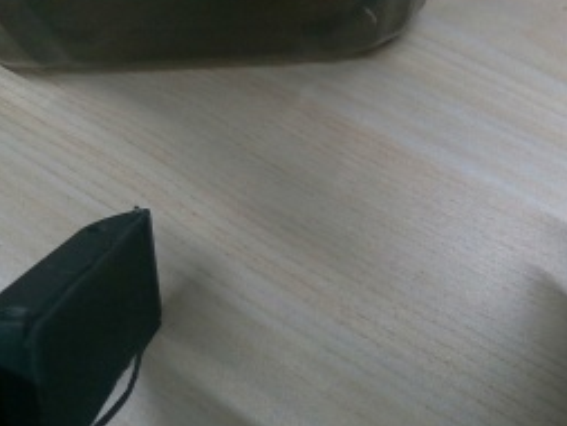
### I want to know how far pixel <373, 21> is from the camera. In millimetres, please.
around 119 millimeters

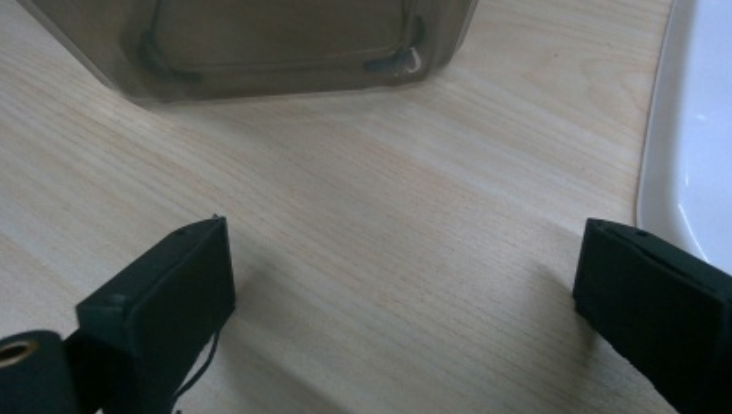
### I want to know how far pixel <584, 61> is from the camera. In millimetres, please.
around 141 millimeters

